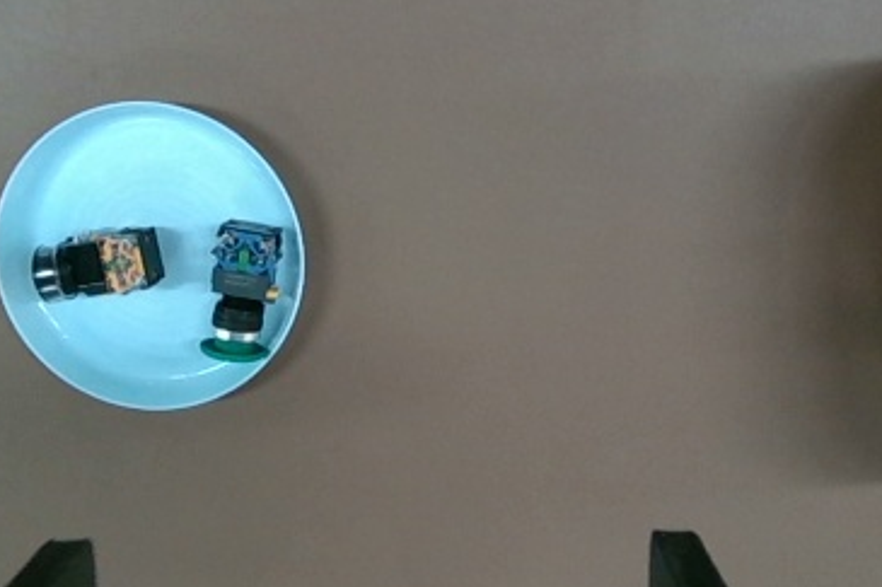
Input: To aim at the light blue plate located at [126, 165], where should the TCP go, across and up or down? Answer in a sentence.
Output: To face the light blue plate head-on, the hand should translate 17.5 centimetres to the left and 4.8 centimetres up.
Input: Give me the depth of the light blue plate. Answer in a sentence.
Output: Along the camera's viewing axis, the light blue plate is 55.6 centimetres out.
